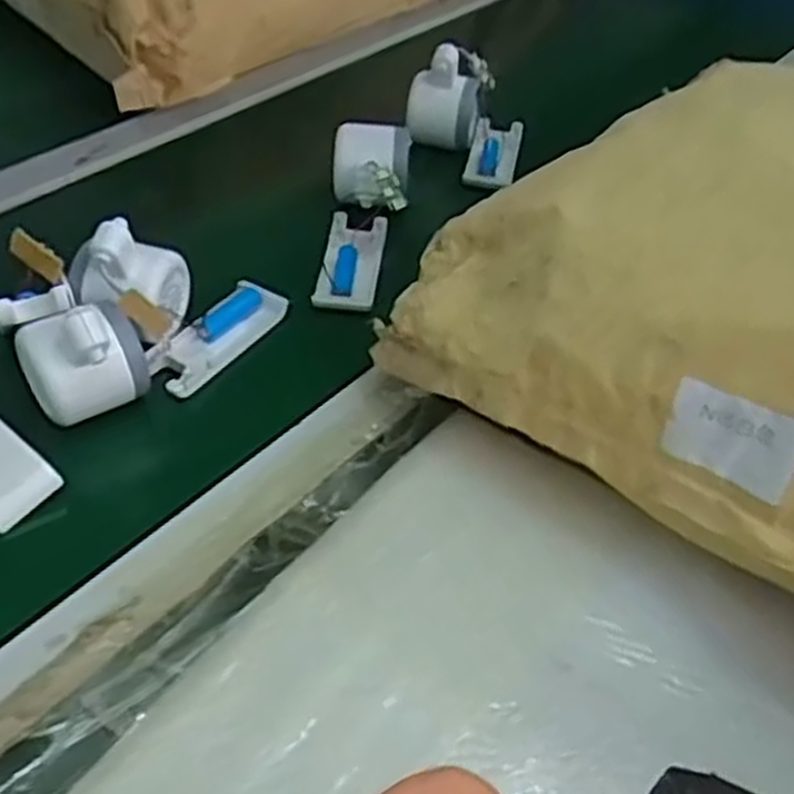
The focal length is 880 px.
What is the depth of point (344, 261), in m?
0.61
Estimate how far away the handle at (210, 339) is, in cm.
54.6
